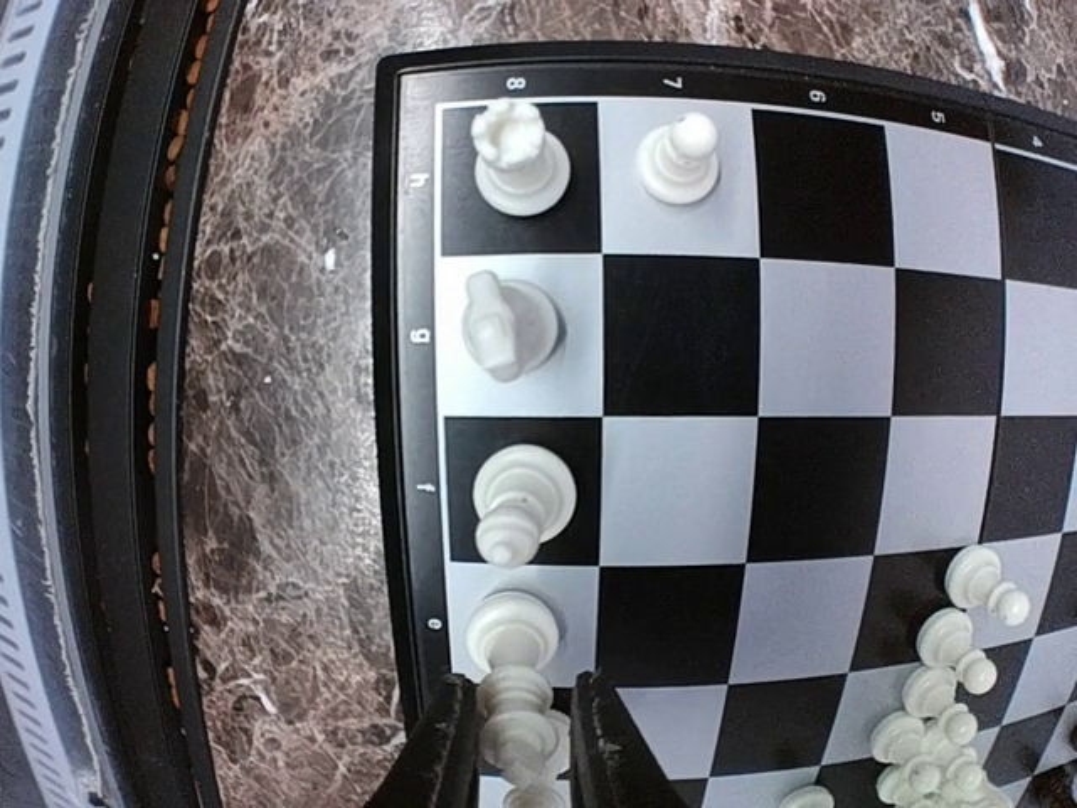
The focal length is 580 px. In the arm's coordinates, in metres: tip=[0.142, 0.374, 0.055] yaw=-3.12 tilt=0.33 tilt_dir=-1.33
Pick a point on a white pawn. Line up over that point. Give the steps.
White pawn: pixel (679, 152)
Where the gripper would land: (525, 697)
Error right in the picture ≈ 0.025 m
Error up in the picture ≈ 0.092 m
Picture right, in the arm's axes = (cos(yaw), sin(yaw)) = (cos(-3.12), sin(-3.12)) = (-1.000, -0.022)
Picture up, in the arm's axes = (-sin(yaw), cos(yaw)) = (0.022, -1.000)
Move = error right × picture right + error up × picture up = 0.025 × (-1.000, -0.022) + 0.092 × (0.022, -1.000) = (-0.023, -0.093) m
Target = tip + move = (0.142, 0.374) + (-0.023, -0.093) = (0.119, 0.281) m
Length of the move = √((-0.023)² + (-0.093)²) = 0.096 m
Lined up before moving (within 0.02 m)? 0.096 ≥ 0.02, so no
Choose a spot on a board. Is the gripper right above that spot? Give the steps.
Board: pixel (805, 394)
Where the gripper would land: (525, 697)
Error right in the picture ≈ 0.055 m
Error up in the picture ≈ 0.051 m
Picture right, in the arm's axes = (cos(yaw), sin(yaw)) = (cos(-3.12), sin(-3.12)) = (-1.000, -0.022)
Picture up, in the arm's axes = (-sin(yaw), cos(yaw)) = (0.022, -1.000)
Move = error right × picture right + error up × picture up = 0.055 × (-1.000, -0.022) + 0.051 × (0.022, -1.000) = (-0.054, -0.052) m
Target = tip + move = (0.142, 0.374) + (-0.054, -0.052) = (0.088, 0.322) m
Length of the move = √((-0.054)² + (-0.052)²) = 0.075 m
Lined up (within 0.02 m)? 0.075 ≥ 0.02, so no
